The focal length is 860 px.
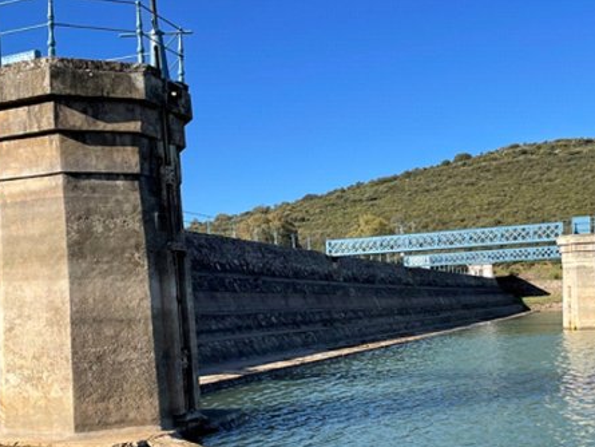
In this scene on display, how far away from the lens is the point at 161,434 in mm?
9378

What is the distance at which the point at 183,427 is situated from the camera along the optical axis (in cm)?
1014

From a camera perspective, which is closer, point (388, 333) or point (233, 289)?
point (233, 289)

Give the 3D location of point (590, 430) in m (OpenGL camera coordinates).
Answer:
(4.30, -3.04, -12.90)

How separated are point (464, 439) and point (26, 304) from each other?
20.8 feet

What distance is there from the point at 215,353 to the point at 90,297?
15343mm

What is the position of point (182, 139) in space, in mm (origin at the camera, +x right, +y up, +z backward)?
(-1499, 1090, -11175)

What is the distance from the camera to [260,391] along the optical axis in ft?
59.6

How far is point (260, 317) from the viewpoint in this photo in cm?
3114

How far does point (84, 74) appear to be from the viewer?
31.6 feet

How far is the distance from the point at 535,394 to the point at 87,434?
35.4 feet

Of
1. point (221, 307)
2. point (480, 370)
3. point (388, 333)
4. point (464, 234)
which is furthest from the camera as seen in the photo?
point (464, 234)

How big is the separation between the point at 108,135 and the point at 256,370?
12988 millimetres

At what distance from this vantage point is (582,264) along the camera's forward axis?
42.2m

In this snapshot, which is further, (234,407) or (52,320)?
(234,407)

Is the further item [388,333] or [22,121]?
[388,333]

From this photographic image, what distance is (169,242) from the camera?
1037 cm

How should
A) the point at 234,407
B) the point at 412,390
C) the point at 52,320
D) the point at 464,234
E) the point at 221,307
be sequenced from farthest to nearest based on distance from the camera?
the point at 464,234, the point at 221,307, the point at 412,390, the point at 234,407, the point at 52,320

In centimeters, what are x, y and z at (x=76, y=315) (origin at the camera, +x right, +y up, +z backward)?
(-241, -100, -929)

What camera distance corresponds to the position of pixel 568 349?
2936 cm

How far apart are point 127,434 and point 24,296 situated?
75.1 inches

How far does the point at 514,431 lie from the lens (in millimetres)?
12741

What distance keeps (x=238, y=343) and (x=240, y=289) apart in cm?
517
